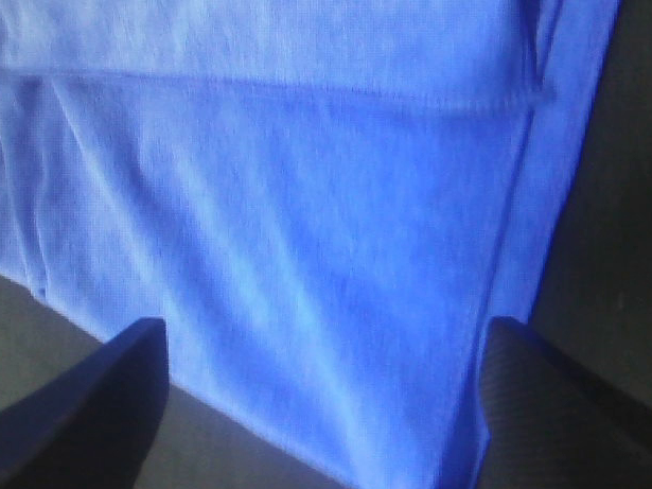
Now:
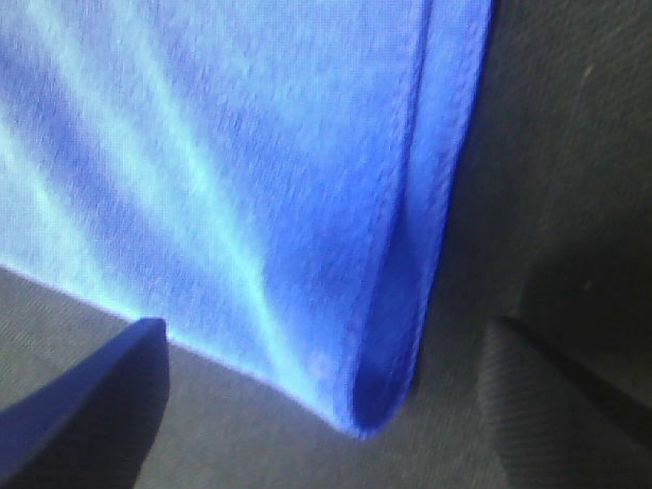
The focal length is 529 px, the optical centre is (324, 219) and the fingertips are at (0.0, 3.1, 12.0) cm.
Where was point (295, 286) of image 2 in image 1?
[383, 418]
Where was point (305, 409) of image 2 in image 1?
out of view
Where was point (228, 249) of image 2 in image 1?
[323, 378]
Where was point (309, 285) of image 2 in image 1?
[395, 419]
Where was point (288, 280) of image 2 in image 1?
[375, 414]
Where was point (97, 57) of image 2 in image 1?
[229, 214]
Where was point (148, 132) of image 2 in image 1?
[265, 275]
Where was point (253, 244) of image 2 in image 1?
[347, 379]
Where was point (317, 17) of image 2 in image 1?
[413, 225]
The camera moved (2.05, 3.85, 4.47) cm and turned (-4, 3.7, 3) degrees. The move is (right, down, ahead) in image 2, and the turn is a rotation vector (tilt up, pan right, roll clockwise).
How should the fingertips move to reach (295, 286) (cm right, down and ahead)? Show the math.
Match in image 1: (383, 418)
Lens distortion: small
Corrected for the turn = (383, 418) rotated by (4, -3.7, -3) degrees = (357, 374)
Parallax in y = 374 - 286 = 88 px
Pixels from centre = 374 - 219 = 155 px
Depth = (focal length * move down - pixels from centre * move ahead) / parallax = (529 * 3.85 - 155 * 4.47) / 88 = (2036.65 - 692.85) / 88 = 1343.8 / 88 = 15.3 cm
Right of the camera = (x - centre x) * depth / focal length = (295 - 324) * 15.3 / 529 = -0.8 cm
Down from the camera = (y - centre y) * depth / focal length = (286 - 219) * 15.3 / 529 = 1.9 cm
Offset = (right, down, depth) - fingertips = (-0.8, 1.9, 15.3) - (0.0, 3.1, 12.0) = (-0.8, -1.2, 3.3) cm
Would closing now pinch that exact spot? no
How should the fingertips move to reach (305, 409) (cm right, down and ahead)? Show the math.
Match in image 1: out of view, so can't triangulate
Depth by eye ~ 17.1 cm
Right of the camera = (x - centre x) * depth / focal length = (305 - 324) * 17.1 / 529 = -0.6 cm
Down from the camera = (y - centre y) * depth / focal length = (409 - 219) * 17.1 / 529 = 6.1 cm
Offset = (right, down, depth) - fingertips = (-0.6, 6.1, 17.1) - (0.0, 3.1, 12.0) = (-0.6, 3.0, 5.1) cm
Would closing now pinch that exact spot? no
